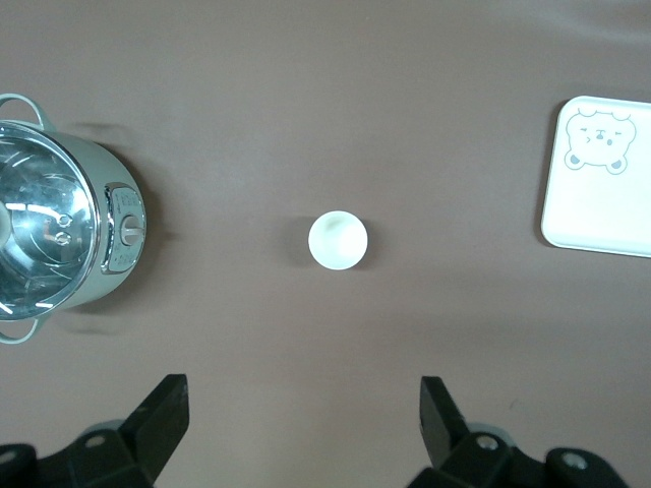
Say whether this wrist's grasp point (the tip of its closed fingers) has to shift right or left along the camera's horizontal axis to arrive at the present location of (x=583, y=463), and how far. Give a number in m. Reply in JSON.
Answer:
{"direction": "right", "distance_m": 0.071}

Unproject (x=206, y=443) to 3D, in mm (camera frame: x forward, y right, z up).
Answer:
(634, -197, -317)

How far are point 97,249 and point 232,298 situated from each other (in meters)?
0.205

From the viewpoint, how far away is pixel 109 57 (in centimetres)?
58.3

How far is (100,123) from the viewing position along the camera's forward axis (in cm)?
59.1

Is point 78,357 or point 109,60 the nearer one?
point 109,60

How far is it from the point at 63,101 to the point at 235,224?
0.318 meters

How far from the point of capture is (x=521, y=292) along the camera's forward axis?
0.602m

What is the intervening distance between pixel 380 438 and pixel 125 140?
0.610m

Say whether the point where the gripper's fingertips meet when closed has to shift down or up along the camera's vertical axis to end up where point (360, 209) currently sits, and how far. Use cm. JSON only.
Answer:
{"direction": "up", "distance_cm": 12.0}

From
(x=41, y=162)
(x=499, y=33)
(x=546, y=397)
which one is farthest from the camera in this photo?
(x=546, y=397)

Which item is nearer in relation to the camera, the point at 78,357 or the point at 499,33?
the point at 499,33

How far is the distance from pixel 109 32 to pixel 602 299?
0.847 m

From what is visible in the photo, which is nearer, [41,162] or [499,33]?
[41,162]

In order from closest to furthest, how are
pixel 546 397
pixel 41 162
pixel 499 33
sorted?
pixel 41 162 < pixel 499 33 < pixel 546 397

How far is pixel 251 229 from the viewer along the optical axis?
602 millimetres

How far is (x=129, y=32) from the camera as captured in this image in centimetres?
57.9

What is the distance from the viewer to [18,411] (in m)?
0.634

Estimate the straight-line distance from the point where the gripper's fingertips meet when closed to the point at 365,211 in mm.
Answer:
453

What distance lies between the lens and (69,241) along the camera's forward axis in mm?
542

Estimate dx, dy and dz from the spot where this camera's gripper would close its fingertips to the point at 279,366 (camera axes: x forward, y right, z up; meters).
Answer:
(0.456, -0.068, -0.124)

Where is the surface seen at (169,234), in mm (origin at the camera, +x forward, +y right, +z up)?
(605, -245, 22)

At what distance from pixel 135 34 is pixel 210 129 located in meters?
0.177

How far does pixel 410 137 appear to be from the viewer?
585 mm

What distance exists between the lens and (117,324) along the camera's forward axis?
61.9 cm

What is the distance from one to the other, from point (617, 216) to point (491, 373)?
302 millimetres

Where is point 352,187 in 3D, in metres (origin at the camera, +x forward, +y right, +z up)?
(0.593, 0.036, 0.091)
